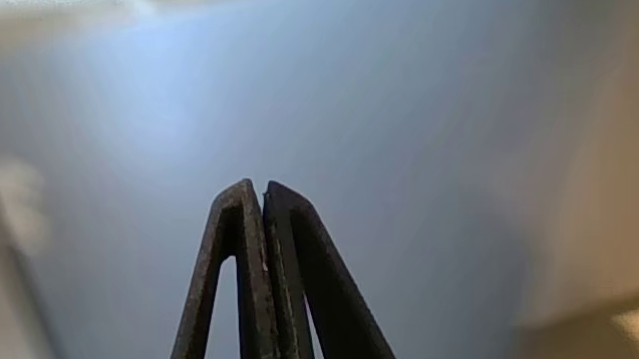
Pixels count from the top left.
Let me check the distance from pixel (x=151, y=106) to pixel (x=158, y=221). (Unit: centimeters) Roughly is fine.
about 12 cm
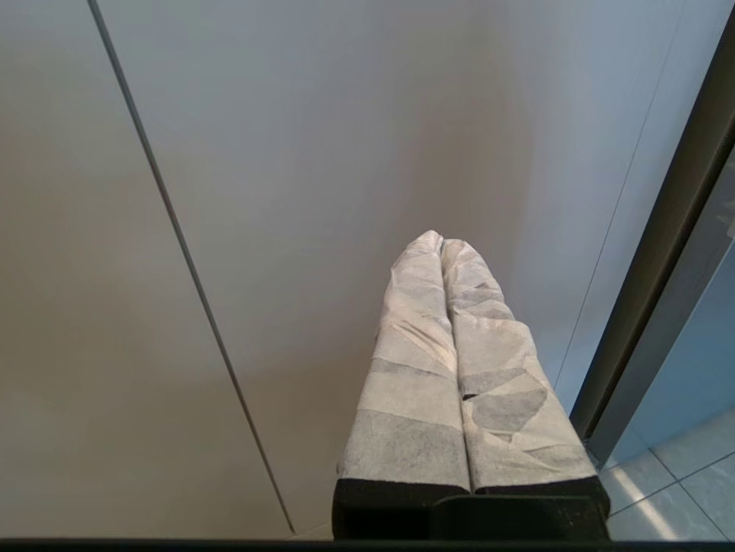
Let me check the distance from pixel (x=237, y=428) to pixel (x=439, y=135). (Unit: centimeters) Roughly is fine.
about 38 cm
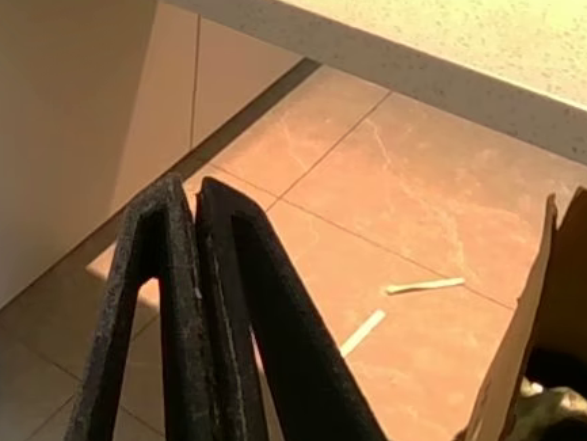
Let me check the distance from pixel (x=468, y=206) to pixel (x=308, y=234). (Unit: centimeters) Roughly is fine.
about 33 cm
